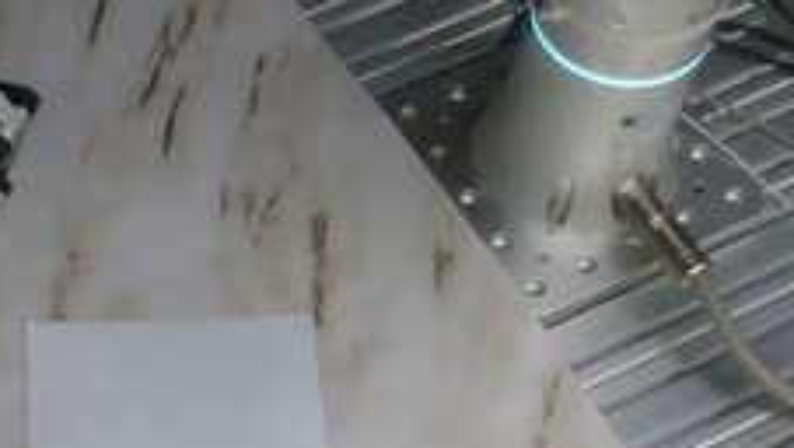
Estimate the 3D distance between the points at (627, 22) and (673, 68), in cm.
6.1
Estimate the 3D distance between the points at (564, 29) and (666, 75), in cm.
7.6
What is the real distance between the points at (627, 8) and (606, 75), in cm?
6.1
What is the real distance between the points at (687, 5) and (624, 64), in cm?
6.0
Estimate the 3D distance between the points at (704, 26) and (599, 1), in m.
0.08
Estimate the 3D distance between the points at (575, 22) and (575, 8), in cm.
1.1
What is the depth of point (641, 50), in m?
1.05
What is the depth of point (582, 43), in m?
1.06
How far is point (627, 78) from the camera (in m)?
1.07
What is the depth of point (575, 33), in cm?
106.0
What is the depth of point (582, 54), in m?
1.07
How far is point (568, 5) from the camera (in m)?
1.05
